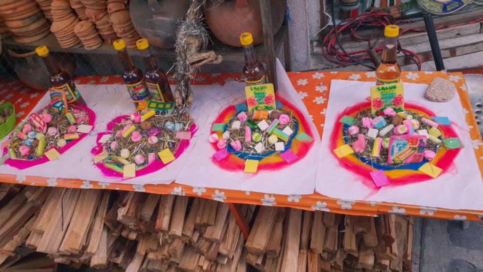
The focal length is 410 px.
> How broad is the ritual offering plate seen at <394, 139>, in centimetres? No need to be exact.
38 cm
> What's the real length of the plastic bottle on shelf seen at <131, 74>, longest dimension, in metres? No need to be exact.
Looks like 0.24 m.
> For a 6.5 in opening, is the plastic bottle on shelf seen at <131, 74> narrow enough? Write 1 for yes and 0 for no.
1
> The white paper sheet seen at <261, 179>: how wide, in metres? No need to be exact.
That'd be about 0.42 m.
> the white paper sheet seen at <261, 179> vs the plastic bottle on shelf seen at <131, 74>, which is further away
The plastic bottle on shelf, I'd say.
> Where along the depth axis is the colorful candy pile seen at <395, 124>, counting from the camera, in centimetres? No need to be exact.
Looks like 122 cm.
